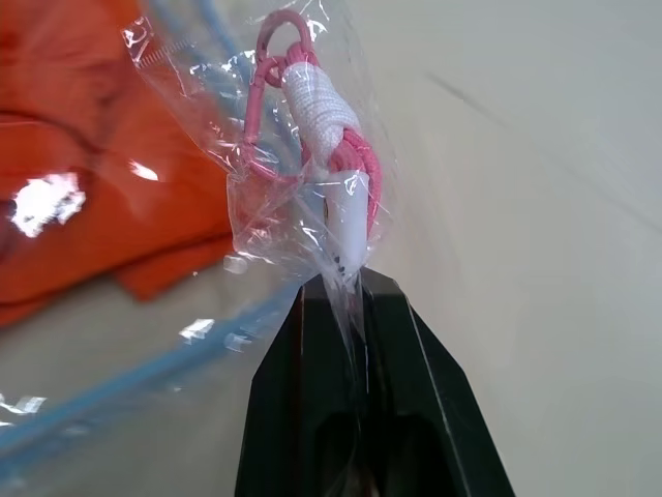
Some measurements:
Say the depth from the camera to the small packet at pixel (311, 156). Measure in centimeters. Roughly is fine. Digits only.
9
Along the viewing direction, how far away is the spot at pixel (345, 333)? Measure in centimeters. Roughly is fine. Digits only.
7
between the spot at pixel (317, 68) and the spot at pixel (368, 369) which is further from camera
spot at pixel (317, 68)
